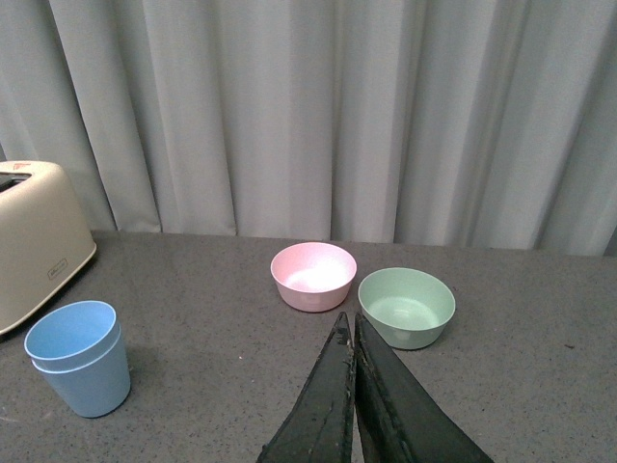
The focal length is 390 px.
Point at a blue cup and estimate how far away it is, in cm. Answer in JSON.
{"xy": [93, 385], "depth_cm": 35.8}
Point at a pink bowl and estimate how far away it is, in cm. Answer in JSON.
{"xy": [313, 274], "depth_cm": 59.7}
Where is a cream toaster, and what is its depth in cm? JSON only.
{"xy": [48, 243], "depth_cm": 53.5}
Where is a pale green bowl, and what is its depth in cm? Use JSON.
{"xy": [408, 304], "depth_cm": 53.3}
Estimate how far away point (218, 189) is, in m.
0.67
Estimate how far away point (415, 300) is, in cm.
53.3
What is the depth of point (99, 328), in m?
0.40
